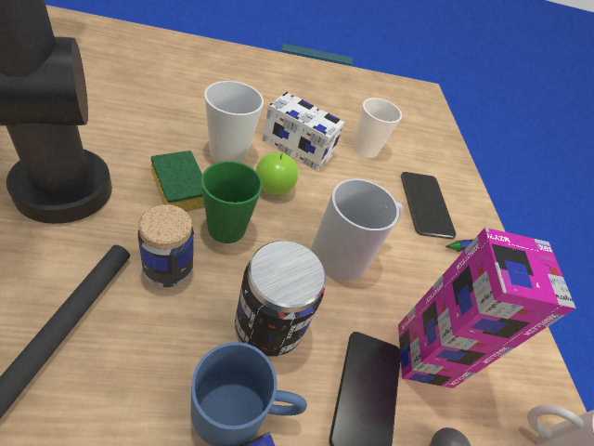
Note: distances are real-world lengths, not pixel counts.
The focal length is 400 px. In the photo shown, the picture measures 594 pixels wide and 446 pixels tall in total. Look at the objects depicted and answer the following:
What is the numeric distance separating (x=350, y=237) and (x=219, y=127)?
0.872 feet

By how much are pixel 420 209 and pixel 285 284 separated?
376 millimetres

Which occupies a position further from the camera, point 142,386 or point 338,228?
point 338,228

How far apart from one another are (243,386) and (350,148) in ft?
1.61

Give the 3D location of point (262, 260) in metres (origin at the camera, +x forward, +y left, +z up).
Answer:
(0.409, 0.036, -0.039)

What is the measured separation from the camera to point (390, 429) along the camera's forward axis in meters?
0.44

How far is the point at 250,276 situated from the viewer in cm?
39.5

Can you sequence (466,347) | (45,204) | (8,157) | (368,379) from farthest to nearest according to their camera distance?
(8,157)
(45,204)
(368,379)
(466,347)

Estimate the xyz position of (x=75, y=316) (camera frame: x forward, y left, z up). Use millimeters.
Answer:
(434, 243, -102)

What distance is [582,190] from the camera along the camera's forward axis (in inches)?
80.93

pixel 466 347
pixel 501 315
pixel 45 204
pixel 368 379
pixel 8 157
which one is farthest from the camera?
pixel 8 157

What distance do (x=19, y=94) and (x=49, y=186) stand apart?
0.14 m

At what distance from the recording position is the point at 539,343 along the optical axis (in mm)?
566

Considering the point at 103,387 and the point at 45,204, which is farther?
the point at 45,204

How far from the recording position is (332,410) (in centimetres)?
44.7

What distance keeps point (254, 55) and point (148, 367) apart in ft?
2.42

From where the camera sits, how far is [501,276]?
0.34 meters

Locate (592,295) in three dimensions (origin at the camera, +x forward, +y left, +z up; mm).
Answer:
(1579, -1180, -287)

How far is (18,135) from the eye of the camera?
1.464 feet

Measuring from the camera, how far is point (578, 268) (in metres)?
1.66

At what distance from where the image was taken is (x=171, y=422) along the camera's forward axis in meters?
0.41

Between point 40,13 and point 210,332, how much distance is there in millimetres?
369

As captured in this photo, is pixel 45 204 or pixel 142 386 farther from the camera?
pixel 45 204
